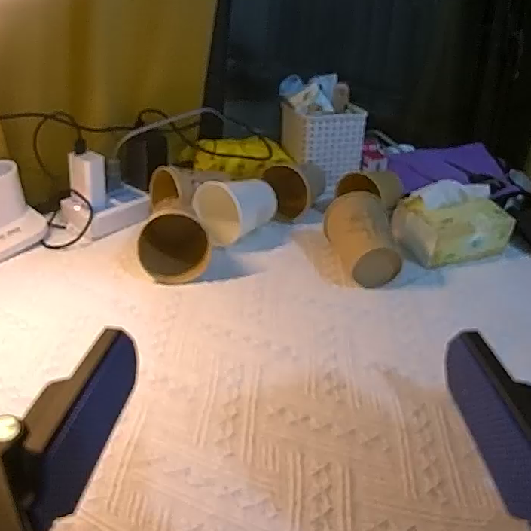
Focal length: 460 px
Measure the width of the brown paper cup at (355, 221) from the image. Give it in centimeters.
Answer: 5.7 centimeters
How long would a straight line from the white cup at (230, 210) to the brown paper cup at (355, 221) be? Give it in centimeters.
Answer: 12.9 centimeters
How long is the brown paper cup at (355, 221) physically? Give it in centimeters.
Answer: 10.2 centimeters
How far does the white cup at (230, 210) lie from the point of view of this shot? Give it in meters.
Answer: 0.474 meters
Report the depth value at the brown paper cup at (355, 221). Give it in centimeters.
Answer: 45.1 centimeters
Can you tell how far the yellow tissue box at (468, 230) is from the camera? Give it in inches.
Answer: 18.8 inches
